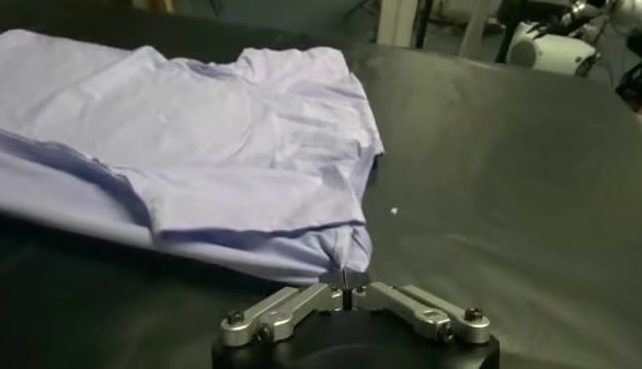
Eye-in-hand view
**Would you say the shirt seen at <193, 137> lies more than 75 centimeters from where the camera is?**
no

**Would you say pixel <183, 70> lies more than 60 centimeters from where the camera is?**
no

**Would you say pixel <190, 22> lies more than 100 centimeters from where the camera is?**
no

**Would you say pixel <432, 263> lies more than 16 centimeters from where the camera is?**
yes

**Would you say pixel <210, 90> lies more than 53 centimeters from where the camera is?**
no

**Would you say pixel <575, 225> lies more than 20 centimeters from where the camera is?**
yes

